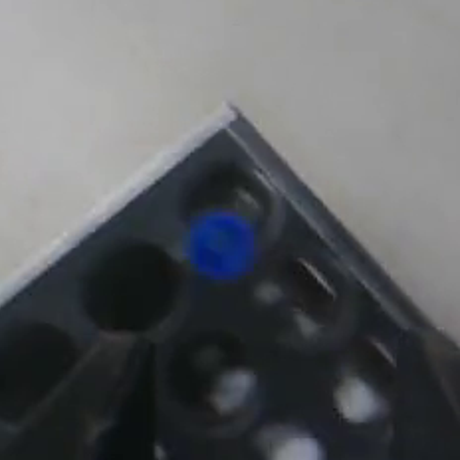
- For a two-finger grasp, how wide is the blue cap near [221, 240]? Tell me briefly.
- I'd put it at 0.5in.
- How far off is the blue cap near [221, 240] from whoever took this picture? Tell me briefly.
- I'd estimate 6.6in.
